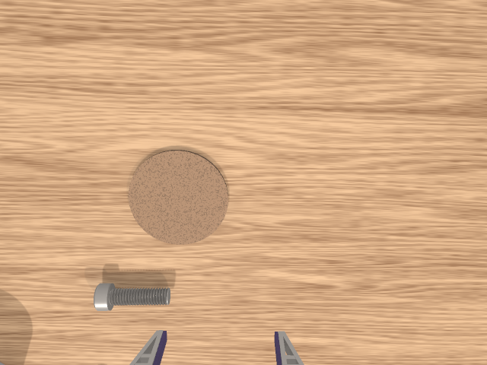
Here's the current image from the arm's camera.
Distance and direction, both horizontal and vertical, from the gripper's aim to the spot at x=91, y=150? left 122 millimetres and up 40 millimetres
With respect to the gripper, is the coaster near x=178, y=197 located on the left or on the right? left
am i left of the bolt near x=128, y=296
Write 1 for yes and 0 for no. 0
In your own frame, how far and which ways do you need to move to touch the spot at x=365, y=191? right 119 millimetres, up 2 millimetres and forward 189 millimetres
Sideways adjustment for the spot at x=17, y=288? left 208 millimetres
